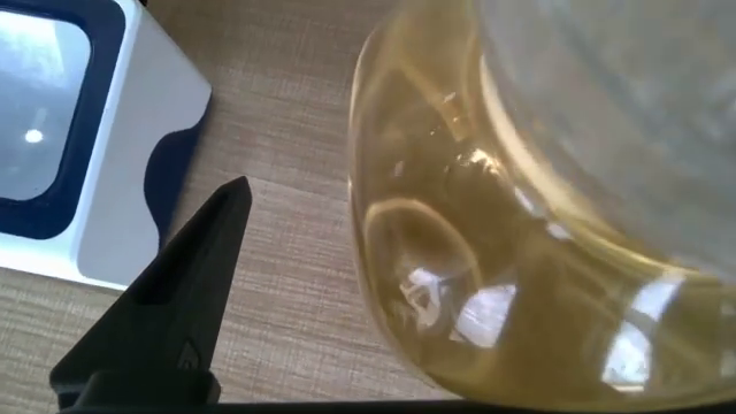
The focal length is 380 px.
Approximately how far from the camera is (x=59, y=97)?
0.132m

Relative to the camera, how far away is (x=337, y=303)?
0.583ft

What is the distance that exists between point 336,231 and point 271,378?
2.88 inches

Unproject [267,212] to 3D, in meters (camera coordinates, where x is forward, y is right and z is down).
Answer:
(0.188, -0.051, 0.003)

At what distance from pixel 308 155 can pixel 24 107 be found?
111mm

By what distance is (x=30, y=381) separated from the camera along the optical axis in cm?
16.8

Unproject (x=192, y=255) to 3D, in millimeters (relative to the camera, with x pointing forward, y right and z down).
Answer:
(87, -41, 12)

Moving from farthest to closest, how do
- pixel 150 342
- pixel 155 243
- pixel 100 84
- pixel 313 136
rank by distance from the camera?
pixel 313 136
pixel 155 243
pixel 100 84
pixel 150 342

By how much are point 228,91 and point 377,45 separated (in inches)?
3.32

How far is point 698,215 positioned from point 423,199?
0.452ft

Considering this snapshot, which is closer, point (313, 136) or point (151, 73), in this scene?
point (151, 73)

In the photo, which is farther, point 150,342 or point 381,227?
point 381,227

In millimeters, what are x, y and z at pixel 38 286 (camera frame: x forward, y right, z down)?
(177, -157, 39)

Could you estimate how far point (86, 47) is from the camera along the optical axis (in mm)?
133

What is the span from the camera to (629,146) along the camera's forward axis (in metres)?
0.198

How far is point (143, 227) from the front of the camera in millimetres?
154

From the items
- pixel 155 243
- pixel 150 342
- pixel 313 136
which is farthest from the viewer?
pixel 313 136

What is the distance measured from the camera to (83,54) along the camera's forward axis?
13.3cm

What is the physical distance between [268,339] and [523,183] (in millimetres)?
141

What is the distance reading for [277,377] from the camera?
6.69 inches

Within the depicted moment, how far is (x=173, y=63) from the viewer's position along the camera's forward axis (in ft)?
0.506

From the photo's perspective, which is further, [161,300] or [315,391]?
[315,391]

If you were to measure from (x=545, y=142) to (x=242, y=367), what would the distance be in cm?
18.4
